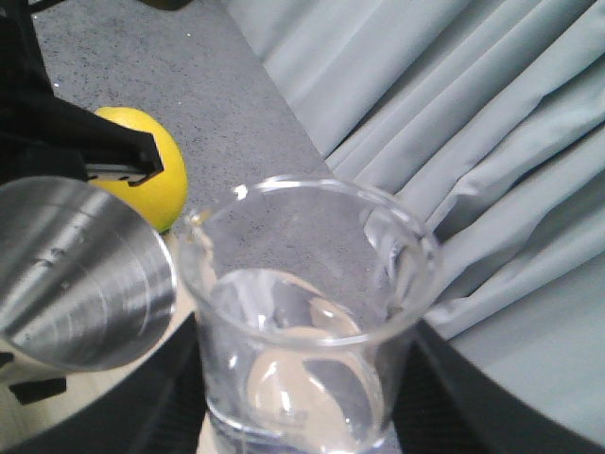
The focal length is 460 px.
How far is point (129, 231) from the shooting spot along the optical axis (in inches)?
4.70

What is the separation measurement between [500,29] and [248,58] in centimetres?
35.2

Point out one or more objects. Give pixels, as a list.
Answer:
- clear glass beaker [308,312]

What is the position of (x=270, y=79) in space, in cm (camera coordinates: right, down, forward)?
(-5.3, -20.7, 70.2)

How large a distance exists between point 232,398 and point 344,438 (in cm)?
2.8

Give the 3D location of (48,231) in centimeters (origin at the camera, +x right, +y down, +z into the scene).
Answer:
(-6.2, 0.3, 11.3)

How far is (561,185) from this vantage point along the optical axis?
18.55 inches

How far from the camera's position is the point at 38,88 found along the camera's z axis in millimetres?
146

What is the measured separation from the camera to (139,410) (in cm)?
7.2

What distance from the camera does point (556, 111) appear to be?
476mm

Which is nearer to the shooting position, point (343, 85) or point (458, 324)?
point (458, 324)

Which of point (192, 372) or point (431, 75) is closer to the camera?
point (192, 372)

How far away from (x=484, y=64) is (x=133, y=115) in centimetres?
38.7

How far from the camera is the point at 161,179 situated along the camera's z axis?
285mm

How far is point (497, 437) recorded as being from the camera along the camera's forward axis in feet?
0.211

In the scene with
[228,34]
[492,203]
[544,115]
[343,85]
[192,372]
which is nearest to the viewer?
[192,372]

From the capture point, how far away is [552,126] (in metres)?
0.473

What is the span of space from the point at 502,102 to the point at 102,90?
404 mm
